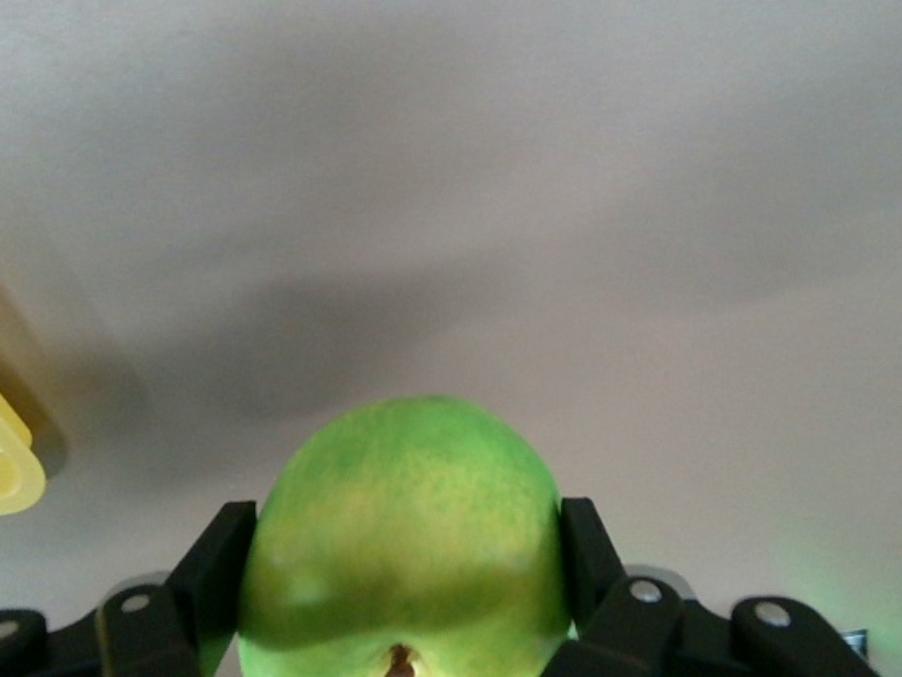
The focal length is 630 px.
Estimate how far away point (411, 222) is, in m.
0.297
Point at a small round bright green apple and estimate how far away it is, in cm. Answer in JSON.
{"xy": [404, 559], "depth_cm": 12.6}
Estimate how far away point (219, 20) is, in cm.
25.1
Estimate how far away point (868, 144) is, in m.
0.276
